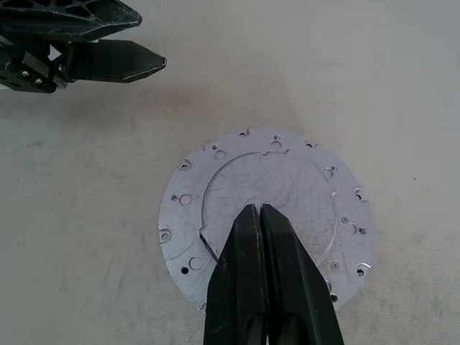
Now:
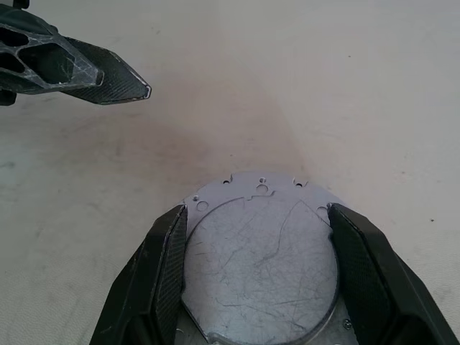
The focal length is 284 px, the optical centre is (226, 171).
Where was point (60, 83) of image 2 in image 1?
moved
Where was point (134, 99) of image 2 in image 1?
moved
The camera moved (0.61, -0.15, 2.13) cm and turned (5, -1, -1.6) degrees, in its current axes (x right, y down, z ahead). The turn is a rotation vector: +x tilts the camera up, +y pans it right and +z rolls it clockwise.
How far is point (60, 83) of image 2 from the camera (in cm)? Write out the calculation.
Match in image 1: it moved, so can't triangulate
Depth by eye ≈ 9.6 cm
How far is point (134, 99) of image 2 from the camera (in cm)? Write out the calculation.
Match in image 1: it moved, so can't triangulate
Depth by eye ≈ 10.7 cm
